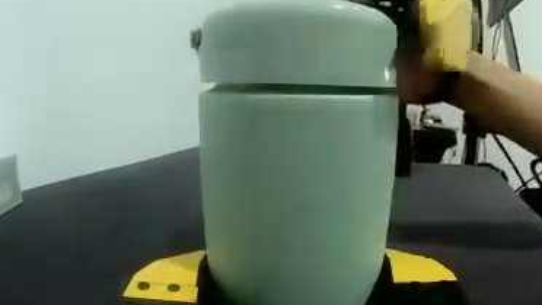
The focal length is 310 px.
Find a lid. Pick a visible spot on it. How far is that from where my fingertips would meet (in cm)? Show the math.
Where the fingertips would meet: pixel (280, 238), depth ~ 12.4 cm
Lid: pixel (303, 41), depth ~ 6.5 cm
Forward = object depth - fingertip depth = 6.5 - 12.4 = -5.9 cm
Right of the fingertips ~ 0.6 cm
Down from the fingertips ~ -6.7 cm
Straight-line distance = sqrt(forward**2 + right**2 + down**2) = sqrt((-5.9)**2 + 0.6**2 + (-6.7)**2) = 8.9 cm
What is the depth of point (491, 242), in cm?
23.7
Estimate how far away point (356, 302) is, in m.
0.079
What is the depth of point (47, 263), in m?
0.179
